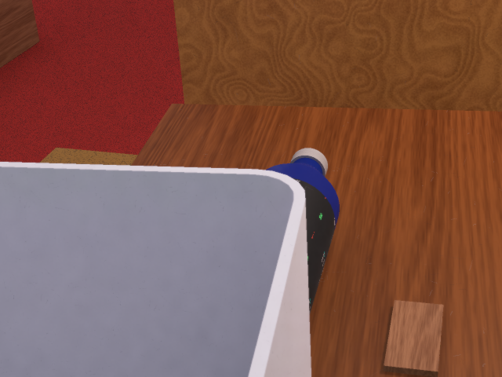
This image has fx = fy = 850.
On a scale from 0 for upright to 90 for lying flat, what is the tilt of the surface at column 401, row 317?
90 deg

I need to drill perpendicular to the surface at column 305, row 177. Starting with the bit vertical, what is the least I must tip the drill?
22 deg

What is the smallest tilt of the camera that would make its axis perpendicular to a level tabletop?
61 deg

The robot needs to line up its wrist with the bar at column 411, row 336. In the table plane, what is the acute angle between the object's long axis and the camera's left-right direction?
76 deg

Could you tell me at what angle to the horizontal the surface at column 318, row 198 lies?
45 deg

